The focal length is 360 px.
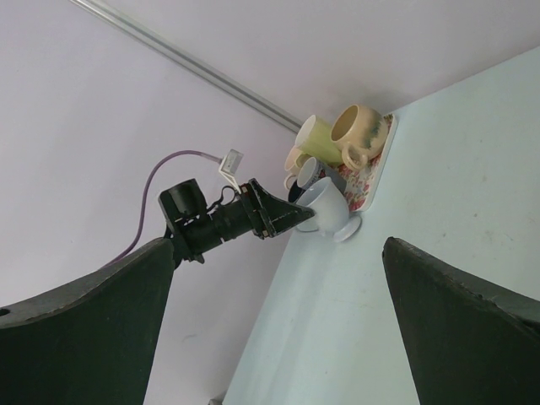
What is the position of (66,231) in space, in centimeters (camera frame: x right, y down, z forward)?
(-44.5, 6.4, 80.1)

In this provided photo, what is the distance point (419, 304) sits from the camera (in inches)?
4.39

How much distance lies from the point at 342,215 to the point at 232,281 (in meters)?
0.402

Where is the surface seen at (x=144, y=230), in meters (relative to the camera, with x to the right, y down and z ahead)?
(-0.293, 0.066, 0.858)

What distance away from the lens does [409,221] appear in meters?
0.537

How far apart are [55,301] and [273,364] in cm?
68.5

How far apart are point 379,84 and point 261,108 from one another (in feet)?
1.155

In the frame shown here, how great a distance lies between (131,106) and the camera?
0.864 m

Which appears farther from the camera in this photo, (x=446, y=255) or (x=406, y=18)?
(x=406, y=18)

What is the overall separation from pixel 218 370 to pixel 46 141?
66.5cm

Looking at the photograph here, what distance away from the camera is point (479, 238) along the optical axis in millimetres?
416

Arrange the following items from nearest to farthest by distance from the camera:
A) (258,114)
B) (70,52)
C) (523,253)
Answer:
(523,253) → (70,52) → (258,114)

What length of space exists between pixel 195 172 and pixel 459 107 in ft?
1.972

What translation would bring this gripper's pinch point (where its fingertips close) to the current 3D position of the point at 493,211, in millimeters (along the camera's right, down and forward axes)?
(258, -7, 266)

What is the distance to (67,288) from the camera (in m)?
0.095

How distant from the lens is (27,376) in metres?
0.065

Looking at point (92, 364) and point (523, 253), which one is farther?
point (523, 253)

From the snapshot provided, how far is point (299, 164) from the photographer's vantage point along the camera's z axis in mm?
811

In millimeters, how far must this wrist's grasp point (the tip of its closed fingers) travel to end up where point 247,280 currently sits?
813

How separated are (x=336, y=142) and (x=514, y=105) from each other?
11.64 inches

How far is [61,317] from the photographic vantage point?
0.075m

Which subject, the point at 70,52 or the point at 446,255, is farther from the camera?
the point at 70,52

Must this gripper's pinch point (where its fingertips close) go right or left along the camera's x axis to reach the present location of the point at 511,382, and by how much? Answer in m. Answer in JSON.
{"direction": "right", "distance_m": 0.043}

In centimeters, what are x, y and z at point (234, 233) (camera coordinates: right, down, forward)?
(-5.6, 4.9, 58.0)

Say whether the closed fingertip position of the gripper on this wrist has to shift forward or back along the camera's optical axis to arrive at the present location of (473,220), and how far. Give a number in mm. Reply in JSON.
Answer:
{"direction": "forward", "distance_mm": 284}

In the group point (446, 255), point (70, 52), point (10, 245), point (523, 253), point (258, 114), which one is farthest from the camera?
point (258, 114)

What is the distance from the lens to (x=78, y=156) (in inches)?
32.21
